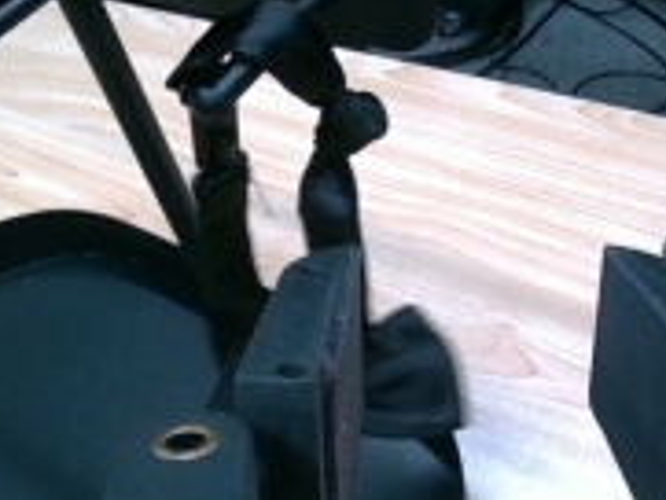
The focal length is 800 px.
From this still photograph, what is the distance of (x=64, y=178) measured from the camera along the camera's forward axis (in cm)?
47.2

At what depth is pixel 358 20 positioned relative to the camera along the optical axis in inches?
6.58

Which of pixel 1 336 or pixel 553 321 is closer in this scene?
pixel 553 321

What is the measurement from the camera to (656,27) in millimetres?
1591

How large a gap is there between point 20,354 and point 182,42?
0.886 feet

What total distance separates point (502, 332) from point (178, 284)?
149mm

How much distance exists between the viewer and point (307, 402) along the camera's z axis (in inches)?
2.90

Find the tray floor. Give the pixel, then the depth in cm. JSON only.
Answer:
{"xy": [5, 398], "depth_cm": 35.3}

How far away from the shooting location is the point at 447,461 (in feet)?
0.879

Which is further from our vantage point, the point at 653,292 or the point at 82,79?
the point at 82,79

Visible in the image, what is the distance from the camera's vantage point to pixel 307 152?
438mm

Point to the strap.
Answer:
[321,159]

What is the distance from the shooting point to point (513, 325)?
320mm

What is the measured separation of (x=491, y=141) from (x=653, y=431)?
34.0 cm

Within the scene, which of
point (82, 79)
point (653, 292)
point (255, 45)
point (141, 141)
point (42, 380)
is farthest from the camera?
point (82, 79)

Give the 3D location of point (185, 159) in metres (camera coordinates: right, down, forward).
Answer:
(-0.081, -0.050, 0.459)

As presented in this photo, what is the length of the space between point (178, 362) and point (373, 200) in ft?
0.405

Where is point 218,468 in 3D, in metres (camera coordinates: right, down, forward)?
(-0.009, 0.018, 0.068)

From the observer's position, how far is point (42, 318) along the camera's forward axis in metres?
0.384
